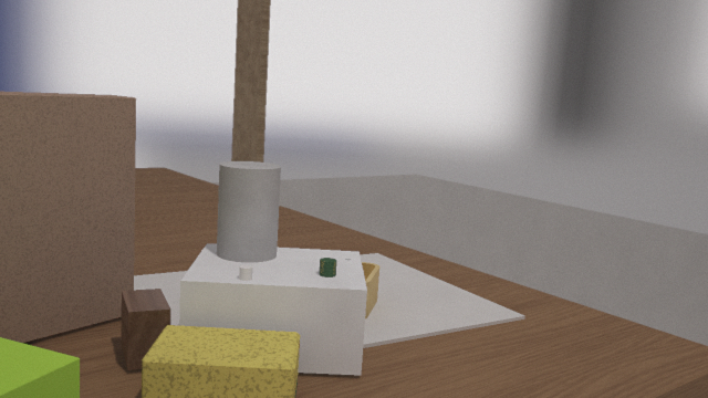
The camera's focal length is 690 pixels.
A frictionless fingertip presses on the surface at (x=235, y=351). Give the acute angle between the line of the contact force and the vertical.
Roughly 0 degrees.
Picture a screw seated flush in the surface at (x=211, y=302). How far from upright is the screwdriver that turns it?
Roughly 90 degrees.
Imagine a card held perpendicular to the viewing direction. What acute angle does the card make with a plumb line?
Roughly 10 degrees.
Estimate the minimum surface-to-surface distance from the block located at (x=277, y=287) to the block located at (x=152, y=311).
Roughly 6 millimeters.
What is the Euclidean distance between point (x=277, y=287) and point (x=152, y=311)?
Roughly 80 millimeters.
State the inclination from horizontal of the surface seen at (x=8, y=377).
Roughly 0 degrees.
